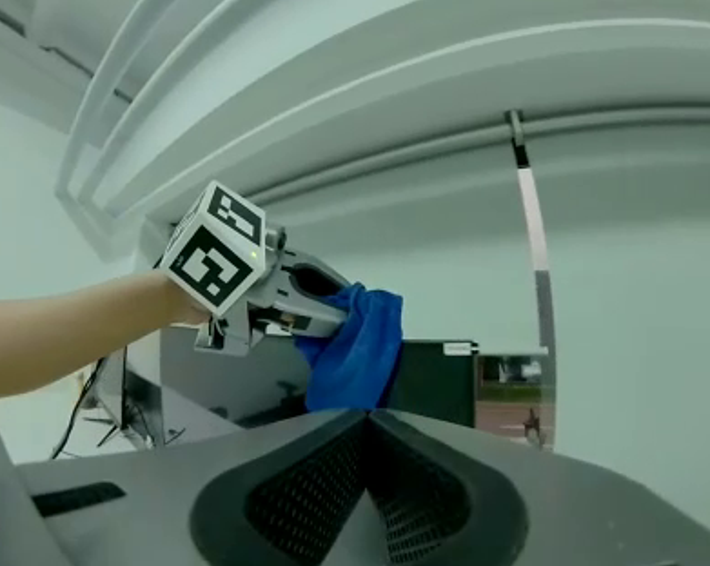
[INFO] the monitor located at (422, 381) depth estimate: 0.24 m
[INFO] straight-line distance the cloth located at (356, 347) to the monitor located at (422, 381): 0.07 m
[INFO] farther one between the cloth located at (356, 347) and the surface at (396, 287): the surface at (396, 287)
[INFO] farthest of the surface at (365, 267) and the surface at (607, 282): the surface at (365, 267)
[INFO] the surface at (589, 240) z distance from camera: 0.52 m
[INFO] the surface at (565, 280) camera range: 0.54 m
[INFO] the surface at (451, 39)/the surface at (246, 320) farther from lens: the surface at (451, 39)
